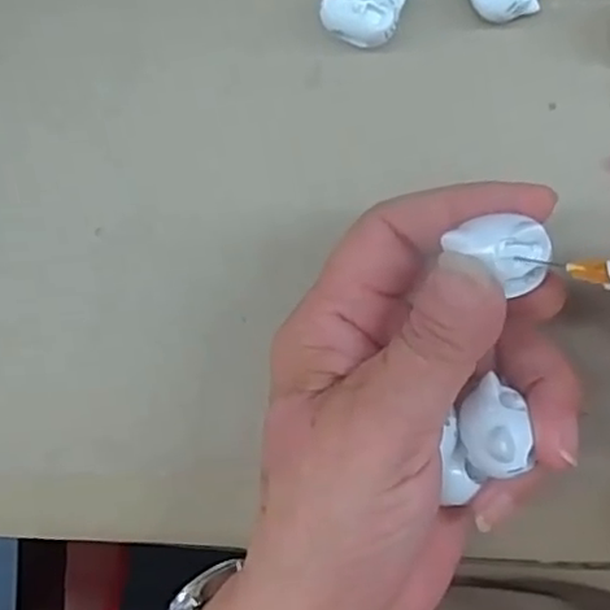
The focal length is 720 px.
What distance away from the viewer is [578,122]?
25.3 cm

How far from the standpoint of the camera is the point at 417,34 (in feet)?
0.85

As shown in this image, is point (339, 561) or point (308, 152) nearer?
point (339, 561)

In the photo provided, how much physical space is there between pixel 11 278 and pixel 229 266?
0.08 m

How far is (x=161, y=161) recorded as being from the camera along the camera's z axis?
26.1cm

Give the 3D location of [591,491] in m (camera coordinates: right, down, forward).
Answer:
(0.095, 0.062, 0.250)

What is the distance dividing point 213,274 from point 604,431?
0.14 meters

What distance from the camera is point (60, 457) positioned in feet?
0.84

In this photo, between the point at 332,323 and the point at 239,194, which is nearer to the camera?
the point at 332,323

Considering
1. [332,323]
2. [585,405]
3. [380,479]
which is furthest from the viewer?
[585,405]

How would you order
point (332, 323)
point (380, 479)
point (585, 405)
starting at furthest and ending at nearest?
point (585, 405), point (332, 323), point (380, 479)

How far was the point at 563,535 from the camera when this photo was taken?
0.832 feet

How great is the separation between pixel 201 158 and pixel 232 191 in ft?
0.06

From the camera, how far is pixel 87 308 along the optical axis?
259 millimetres

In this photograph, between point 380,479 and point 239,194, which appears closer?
point 380,479

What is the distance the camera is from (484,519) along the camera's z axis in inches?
8.30

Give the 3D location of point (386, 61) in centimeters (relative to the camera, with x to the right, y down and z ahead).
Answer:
(2.8, -8.5, 25.8)

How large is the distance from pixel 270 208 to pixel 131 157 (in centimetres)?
5.5

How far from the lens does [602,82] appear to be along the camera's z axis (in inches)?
9.94

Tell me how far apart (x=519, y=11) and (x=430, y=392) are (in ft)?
0.45

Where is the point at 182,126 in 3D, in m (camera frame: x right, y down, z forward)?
(-0.045, -0.065, 0.261)

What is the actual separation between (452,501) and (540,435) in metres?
0.03

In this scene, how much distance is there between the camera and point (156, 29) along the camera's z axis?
0.26m
